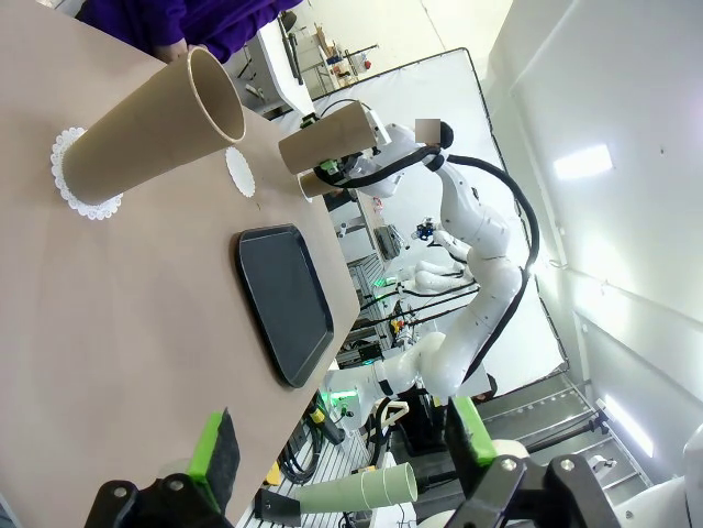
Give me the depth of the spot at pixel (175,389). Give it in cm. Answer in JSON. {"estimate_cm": 35.3}
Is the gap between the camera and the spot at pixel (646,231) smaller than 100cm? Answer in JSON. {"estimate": false}
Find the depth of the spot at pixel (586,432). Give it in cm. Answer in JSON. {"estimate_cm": 298.4}
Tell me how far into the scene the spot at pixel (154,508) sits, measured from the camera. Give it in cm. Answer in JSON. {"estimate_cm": 8.1}
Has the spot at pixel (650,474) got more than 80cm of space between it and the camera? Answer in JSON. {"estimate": true}
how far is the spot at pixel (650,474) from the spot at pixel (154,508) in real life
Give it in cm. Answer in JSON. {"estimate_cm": 344.5}
